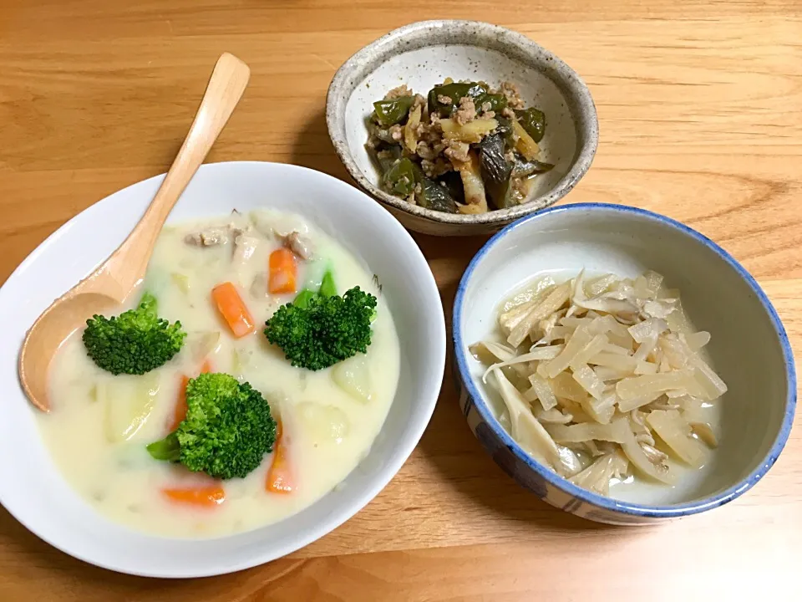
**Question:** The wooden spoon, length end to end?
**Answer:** around 17.7 centimetres

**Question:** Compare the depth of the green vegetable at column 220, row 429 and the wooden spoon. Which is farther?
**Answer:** The wooden spoon, by depth.

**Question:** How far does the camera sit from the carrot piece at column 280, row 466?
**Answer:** Roughly 32.7 centimetres from the viewpoint.

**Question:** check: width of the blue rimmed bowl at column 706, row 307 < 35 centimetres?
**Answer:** yes

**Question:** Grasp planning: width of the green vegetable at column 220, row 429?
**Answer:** Just about 4.9 centimetres.

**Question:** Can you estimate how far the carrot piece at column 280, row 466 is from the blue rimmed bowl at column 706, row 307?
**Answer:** roughly 22.9 centimetres

